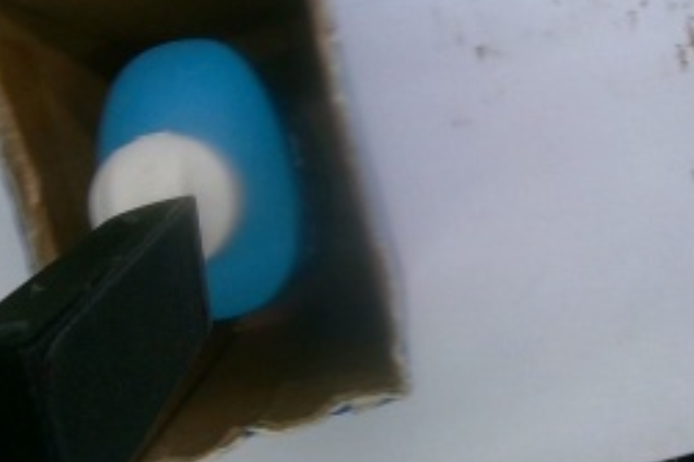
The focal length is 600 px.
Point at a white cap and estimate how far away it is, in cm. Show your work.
Position in the image: (164, 167)
Endpoints: (98, 169), (240, 208)
Size in pixels = sqrt((240 - 98)^2 + (208 - 169)^2) = 147 px
True size ≈ 3.4 cm
Distance from the camera = focal length * true size / size in pixels = 600 * 3.4 / 147 = 13.9 cm
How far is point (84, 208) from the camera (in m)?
0.197
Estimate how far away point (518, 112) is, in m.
0.342
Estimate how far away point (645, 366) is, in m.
0.354
